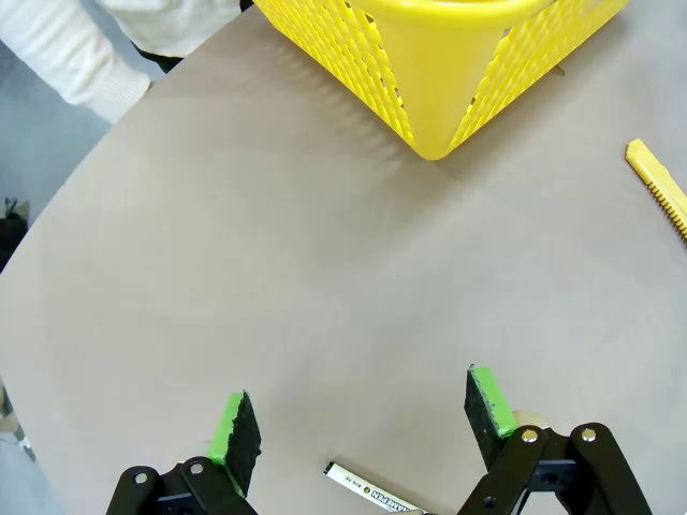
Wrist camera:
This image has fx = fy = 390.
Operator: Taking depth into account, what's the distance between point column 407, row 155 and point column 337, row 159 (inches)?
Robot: 1.9
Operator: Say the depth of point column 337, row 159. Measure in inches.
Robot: 10.3
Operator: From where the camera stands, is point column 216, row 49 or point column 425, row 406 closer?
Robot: point column 425, row 406
